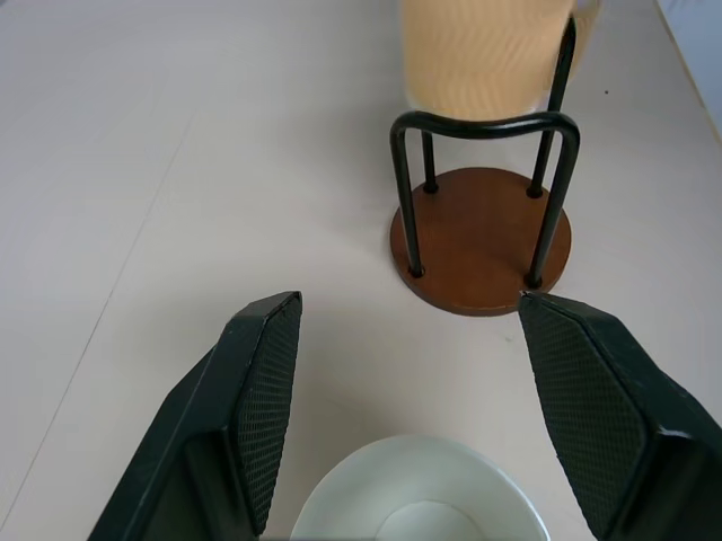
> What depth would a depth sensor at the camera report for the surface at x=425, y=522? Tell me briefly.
Roughly 18.5 cm from the viewpoint.
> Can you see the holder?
yes
